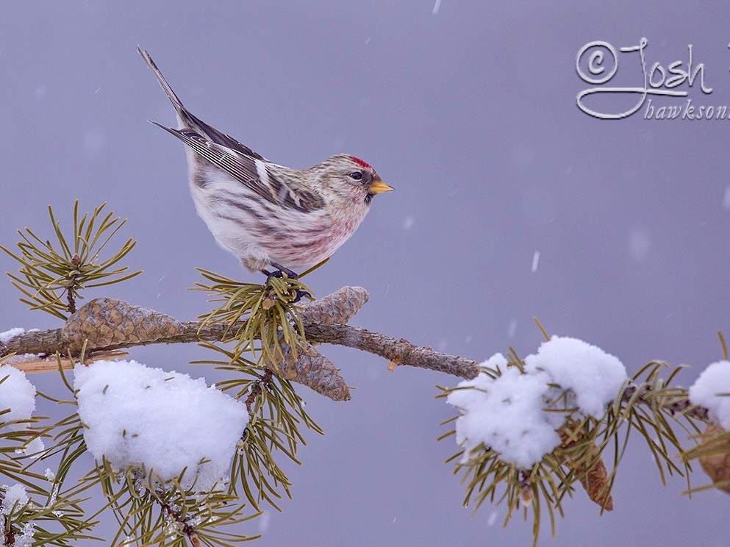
Operator: What gripper opening do I need for the common redpoll at (270,195) (mm)? Leave out the unit.
Robot: 42
Operator: If I'm looking through this camera, how far away is the common redpoll at (270,195) (mm)? Leave out the unit.
Robot: 421
